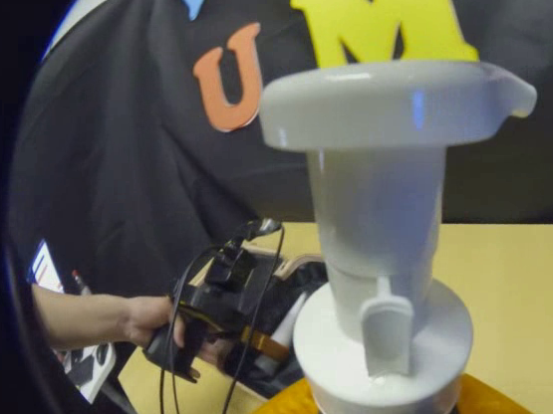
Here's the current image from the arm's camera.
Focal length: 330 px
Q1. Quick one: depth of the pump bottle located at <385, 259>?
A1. Its depth is about 57 mm.

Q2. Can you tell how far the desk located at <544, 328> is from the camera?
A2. Roughly 336 mm.

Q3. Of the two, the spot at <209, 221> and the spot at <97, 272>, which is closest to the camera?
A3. The spot at <209, 221> is in front.

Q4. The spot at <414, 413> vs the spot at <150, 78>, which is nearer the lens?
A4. The nearer one is the spot at <414, 413>.

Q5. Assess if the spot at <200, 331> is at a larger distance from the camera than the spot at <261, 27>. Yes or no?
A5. no

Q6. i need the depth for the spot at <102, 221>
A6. Around 968 mm.

